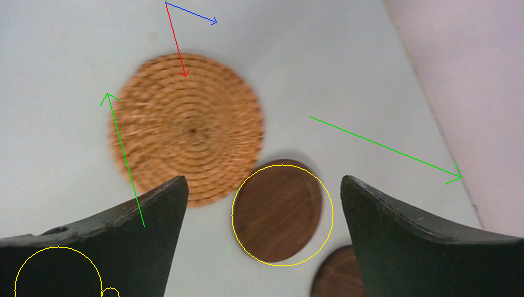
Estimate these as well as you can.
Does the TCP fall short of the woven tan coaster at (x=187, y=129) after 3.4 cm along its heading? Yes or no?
yes
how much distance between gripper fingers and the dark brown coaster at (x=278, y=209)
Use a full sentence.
The separation between the fingertips and the dark brown coaster at (x=278, y=209) measures 8.5 cm.
